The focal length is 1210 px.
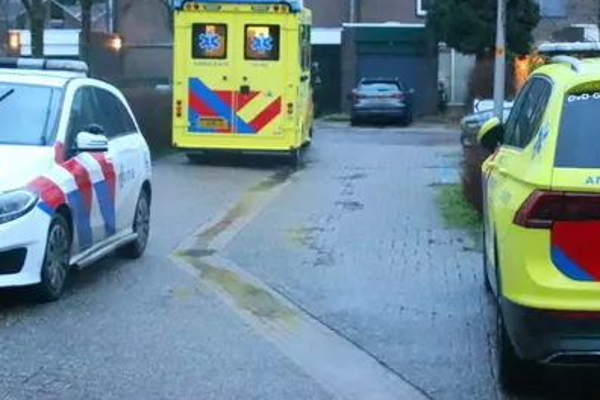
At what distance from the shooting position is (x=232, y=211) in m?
15.0

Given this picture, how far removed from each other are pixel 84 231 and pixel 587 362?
501 cm

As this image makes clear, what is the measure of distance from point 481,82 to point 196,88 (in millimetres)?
20124

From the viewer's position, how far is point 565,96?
18.9ft

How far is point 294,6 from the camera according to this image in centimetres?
2057

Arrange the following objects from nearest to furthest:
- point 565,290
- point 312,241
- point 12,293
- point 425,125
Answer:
point 565,290 → point 12,293 → point 312,241 → point 425,125

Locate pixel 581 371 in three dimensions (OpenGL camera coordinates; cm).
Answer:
(158, -97, -680)

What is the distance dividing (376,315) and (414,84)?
3692 centimetres

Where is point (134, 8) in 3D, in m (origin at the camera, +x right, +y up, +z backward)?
(-6.82, 7.88, -49.68)

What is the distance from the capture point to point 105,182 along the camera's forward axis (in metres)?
9.97

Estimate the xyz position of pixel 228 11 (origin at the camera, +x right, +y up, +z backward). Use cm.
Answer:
(-123, 323, -2064)

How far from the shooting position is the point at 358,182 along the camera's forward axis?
19.0m

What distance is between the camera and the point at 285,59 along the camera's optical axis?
20.5 meters

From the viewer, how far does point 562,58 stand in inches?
269

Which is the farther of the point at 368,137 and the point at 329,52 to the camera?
the point at 329,52

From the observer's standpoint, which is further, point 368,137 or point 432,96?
point 432,96

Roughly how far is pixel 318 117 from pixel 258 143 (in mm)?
22958

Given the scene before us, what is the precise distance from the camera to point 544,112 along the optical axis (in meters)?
6.04

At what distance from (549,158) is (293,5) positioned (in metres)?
15.5

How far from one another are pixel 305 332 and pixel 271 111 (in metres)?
13.0

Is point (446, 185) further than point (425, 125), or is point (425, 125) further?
point (425, 125)

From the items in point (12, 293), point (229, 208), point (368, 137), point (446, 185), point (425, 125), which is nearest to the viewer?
point (12, 293)

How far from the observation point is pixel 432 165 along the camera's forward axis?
22.3 metres
